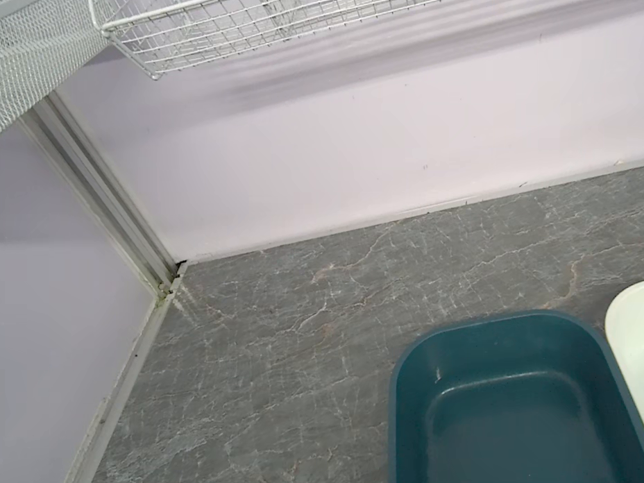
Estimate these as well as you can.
Operator: In the actual world, the point at (281, 250) is how far from the teal bin at (517, 413), in cm?
Robot: 38.0cm
Operator: How far away from the viewer does the teal bin at (517, 413) sit, in cm?
Robot: 36.0cm
Operator: Is the point at (293, 412) or is the point at (281, 250) the farther one from the camera?
Robot: the point at (281, 250)
Operator: Check: the point at (63, 250) nearer than 90cm to camera? (Y/N)
Robot: Y
